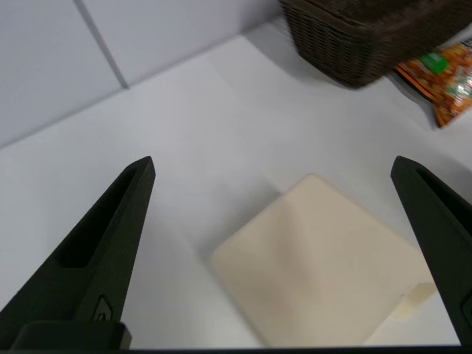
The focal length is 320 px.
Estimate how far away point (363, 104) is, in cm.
40.8
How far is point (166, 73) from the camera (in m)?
0.489
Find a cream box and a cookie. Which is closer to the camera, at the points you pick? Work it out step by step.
Cream box: at (322, 260), depth ~ 20.9 cm
Cookie: at (470, 69), depth ~ 34.2 cm
Comparison: 20.9 < 34.2
Answer: cream box
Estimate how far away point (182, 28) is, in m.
0.458
